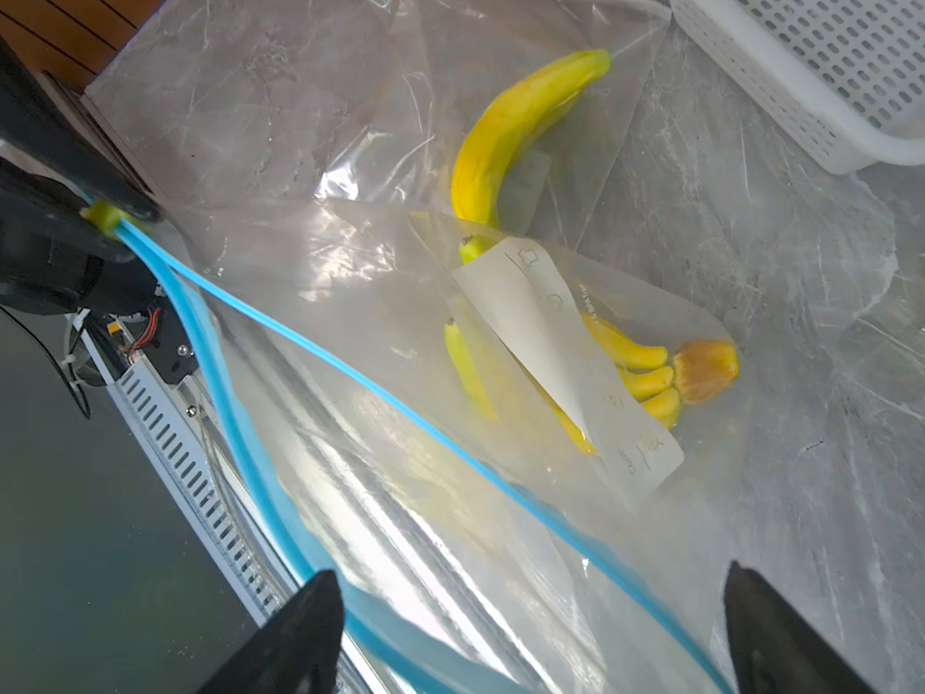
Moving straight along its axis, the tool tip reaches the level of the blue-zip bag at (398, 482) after 237 mm.
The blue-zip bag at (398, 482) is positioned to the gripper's left.
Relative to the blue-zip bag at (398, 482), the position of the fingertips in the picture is lower.
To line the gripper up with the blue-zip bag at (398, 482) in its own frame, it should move 115 mm left and 199 mm down.
